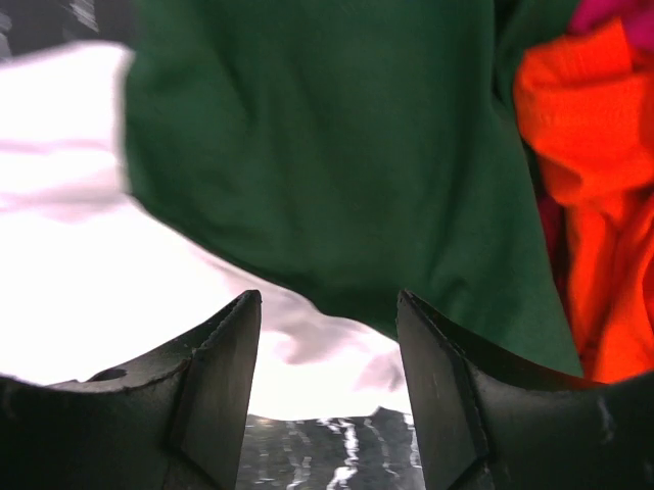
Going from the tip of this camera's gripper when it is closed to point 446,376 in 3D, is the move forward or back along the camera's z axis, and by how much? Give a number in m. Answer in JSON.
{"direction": "back", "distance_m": 0.061}

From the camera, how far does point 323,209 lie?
0.201 metres

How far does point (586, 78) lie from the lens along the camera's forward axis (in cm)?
16.0

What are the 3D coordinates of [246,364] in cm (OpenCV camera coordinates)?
(-2.7, 3.6, 12.6)

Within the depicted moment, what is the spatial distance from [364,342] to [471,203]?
3.83 inches

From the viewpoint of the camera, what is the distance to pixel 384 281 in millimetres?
224

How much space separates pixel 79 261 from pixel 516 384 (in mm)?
239

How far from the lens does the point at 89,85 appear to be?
212 millimetres

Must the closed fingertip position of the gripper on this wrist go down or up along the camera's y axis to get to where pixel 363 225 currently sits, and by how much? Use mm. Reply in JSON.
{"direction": "up", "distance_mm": 32}

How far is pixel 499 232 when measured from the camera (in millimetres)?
195

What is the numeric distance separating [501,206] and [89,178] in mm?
218

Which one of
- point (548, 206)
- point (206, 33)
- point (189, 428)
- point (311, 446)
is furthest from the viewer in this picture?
point (311, 446)

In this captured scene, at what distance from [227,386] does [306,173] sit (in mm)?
119

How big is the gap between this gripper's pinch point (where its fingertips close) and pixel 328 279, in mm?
72

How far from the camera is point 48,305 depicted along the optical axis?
0.760 feet

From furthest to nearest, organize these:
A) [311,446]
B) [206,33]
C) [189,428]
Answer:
1. [311,446]
2. [206,33]
3. [189,428]

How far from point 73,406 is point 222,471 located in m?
0.066

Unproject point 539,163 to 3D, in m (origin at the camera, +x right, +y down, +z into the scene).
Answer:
(0.098, -0.040, 0.187)

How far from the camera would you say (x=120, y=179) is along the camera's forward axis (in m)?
0.219

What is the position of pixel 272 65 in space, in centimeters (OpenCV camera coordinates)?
(-2.7, -8.5, 18.4)

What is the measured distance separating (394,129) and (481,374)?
0.145m

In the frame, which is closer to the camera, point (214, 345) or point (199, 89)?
point (214, 345)

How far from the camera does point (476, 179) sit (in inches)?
7.56

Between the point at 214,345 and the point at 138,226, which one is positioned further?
the point at 138,226

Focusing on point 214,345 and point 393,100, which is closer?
point 214,345

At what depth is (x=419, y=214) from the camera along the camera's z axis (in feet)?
0.679

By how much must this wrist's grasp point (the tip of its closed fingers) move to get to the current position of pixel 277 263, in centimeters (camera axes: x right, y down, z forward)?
(-2.7, -1.2, 6.7)
